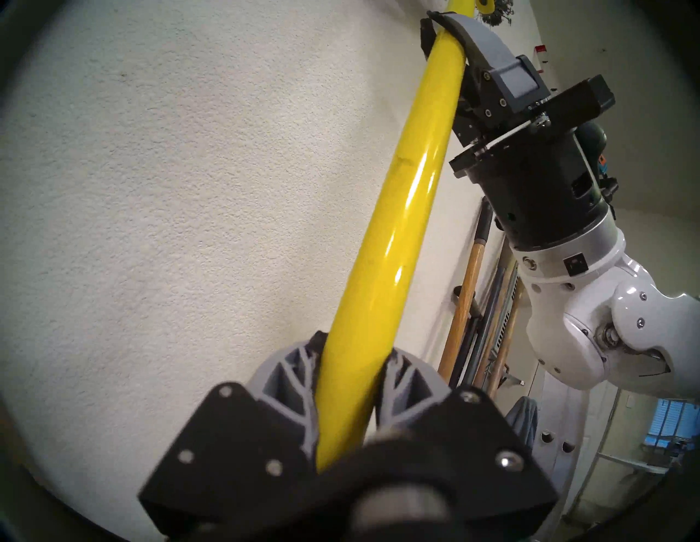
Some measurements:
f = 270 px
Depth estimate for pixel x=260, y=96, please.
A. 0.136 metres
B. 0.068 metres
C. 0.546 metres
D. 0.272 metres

D

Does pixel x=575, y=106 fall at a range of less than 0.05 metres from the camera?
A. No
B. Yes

A

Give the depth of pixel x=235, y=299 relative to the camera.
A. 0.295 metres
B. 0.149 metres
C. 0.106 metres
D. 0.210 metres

A

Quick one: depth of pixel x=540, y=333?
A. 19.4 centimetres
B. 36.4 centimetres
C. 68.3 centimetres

A

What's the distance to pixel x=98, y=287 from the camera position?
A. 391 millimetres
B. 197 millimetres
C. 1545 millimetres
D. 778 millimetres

B

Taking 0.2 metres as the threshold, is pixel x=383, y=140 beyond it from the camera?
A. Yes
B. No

A

